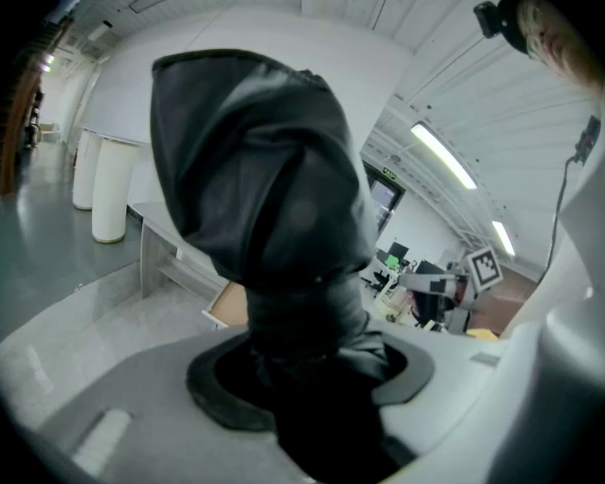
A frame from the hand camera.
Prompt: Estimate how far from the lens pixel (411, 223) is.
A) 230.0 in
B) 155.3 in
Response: B

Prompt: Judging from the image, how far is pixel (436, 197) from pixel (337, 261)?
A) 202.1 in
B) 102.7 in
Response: A

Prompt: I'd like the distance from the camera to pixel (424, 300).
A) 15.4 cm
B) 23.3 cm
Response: B

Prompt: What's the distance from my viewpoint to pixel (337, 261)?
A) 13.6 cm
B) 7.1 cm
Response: B

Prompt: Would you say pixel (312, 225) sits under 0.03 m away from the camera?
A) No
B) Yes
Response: A

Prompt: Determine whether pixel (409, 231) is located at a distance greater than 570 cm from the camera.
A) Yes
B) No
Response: B

